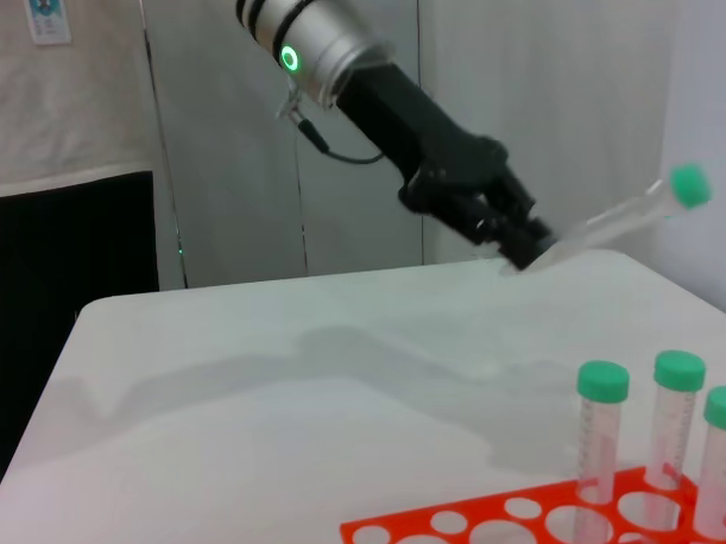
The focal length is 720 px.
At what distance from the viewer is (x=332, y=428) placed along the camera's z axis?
0.528m

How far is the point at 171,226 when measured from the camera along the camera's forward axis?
2064 millimetres

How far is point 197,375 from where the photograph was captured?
60.4 centimetres

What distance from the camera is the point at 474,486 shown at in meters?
0.463

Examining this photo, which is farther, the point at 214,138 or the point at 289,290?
the point at 214,138

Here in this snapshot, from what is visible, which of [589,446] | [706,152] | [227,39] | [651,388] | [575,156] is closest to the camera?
[589,446]

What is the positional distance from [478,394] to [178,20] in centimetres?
160.9

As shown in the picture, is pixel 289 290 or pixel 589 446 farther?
pixel 289 290

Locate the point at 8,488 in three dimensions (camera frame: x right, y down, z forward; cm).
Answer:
(-22.8, 14.0, 46.8)

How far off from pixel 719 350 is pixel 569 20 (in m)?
0.574

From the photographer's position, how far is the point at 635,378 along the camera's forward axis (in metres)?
0.594

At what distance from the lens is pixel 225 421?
0.538 meters

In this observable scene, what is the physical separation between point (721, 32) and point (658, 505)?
0.532m

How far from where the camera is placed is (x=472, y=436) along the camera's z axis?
516 millimetres

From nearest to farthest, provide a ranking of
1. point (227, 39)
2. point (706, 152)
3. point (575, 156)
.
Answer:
point (706, 152) → point (575, 156) → point (227, 39)

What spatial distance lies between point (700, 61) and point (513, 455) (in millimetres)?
482

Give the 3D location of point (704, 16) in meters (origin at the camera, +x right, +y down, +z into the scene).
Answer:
(0.340, -0.256, 0.724)

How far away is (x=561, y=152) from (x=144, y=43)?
1.255 metres

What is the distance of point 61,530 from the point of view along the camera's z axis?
1.410 ft

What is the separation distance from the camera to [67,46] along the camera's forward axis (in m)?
1.021

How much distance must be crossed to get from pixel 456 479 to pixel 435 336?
0.212 meters

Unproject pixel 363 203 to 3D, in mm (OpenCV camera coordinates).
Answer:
(0, -195, 2052)

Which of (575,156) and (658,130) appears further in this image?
(575,156)
